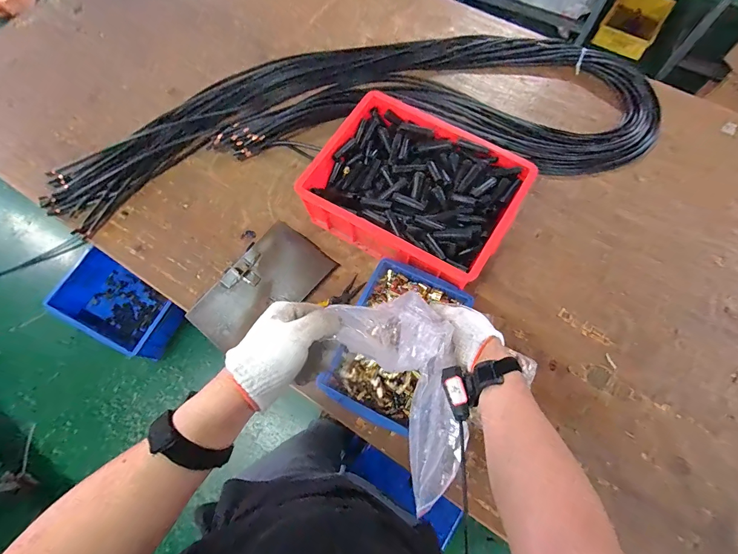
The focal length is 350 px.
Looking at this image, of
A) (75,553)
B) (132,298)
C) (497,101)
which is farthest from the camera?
(132,298)

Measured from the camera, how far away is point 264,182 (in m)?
0.899

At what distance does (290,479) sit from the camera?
0.570m

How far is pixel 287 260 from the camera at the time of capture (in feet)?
2.670

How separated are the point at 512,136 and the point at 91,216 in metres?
1.093

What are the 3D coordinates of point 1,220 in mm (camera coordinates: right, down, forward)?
(-1765, -272, 1701)

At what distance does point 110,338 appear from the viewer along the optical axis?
5.064ft

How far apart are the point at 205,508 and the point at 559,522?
0.451m

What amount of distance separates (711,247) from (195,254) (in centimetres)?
121.3

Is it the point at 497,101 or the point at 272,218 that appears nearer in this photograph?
the point at 272,218

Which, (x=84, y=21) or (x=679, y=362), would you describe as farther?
(x=84, y=21)

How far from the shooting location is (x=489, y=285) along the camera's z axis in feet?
2.614

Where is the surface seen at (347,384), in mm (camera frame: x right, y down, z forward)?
(-41, 207, 679)

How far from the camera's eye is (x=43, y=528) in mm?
291

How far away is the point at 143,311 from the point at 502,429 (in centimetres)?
164.6

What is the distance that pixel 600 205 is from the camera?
87.2 centimetres

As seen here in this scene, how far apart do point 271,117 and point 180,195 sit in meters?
0.319

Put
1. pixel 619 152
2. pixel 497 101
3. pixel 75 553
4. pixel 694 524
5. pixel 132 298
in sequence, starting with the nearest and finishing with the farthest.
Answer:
pixel 75 553 < pixel 694 524 < pixel 619 152 < pixel 497 101 < pixel 132 298

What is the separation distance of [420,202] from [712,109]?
0.911 meters

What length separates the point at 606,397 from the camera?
72.1 centimetres

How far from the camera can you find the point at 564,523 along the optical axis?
323 mm

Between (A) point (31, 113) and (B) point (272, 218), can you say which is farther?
(A) point (31, 113)

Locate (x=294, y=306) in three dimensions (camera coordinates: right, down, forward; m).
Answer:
(-0.081, 0.032, 0.383)
